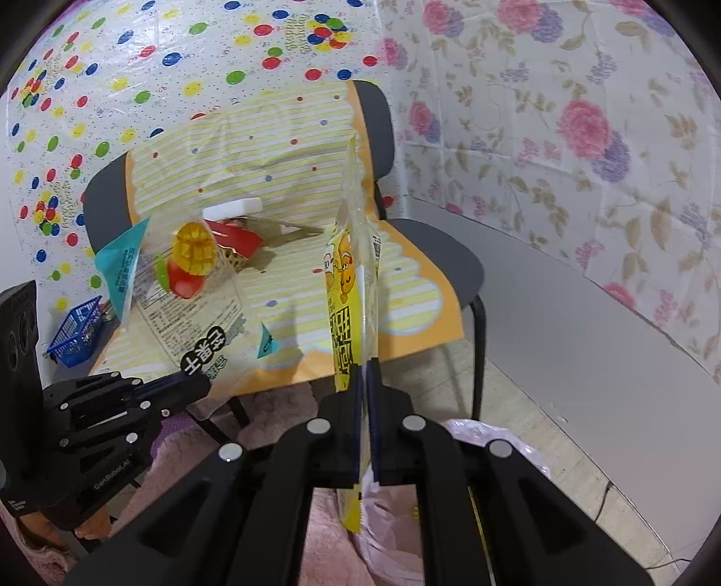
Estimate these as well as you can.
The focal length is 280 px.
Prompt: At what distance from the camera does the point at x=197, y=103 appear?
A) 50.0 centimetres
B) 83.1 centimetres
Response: A

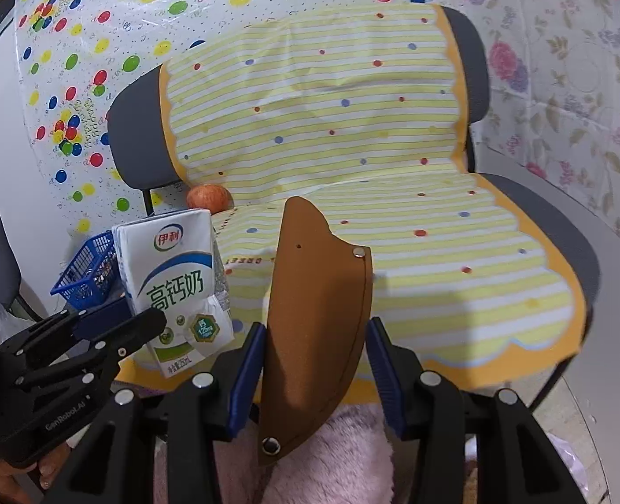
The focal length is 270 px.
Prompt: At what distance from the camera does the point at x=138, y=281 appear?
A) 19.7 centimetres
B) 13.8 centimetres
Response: B

